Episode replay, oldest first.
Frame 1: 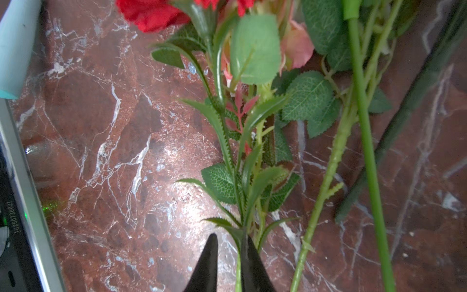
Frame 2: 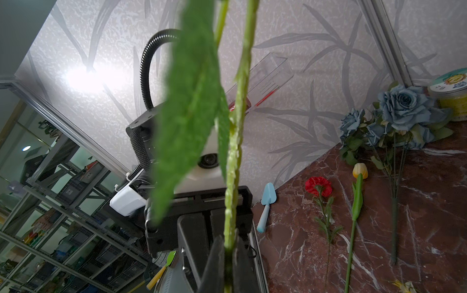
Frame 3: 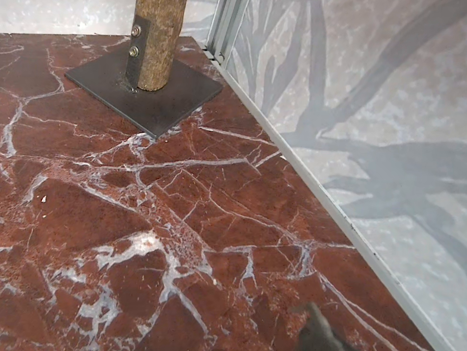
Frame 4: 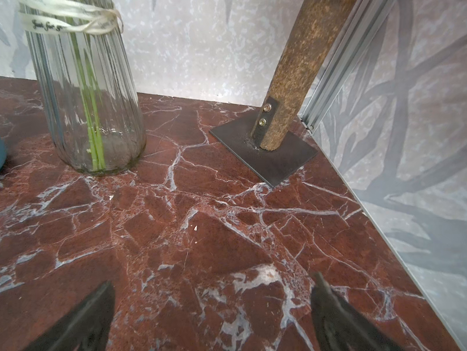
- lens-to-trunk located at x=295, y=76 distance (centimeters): 26.4
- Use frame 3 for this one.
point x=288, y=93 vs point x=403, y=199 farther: point x=288, y=93
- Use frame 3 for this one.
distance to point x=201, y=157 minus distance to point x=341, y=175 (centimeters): -9.0
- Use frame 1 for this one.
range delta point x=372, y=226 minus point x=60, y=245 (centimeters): -4.8
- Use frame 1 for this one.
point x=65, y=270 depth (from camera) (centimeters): 17.2
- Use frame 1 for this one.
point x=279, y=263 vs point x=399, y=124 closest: point x=399, y=124
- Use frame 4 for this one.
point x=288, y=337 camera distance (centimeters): 17.7
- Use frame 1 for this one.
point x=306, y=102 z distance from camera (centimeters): 12.1
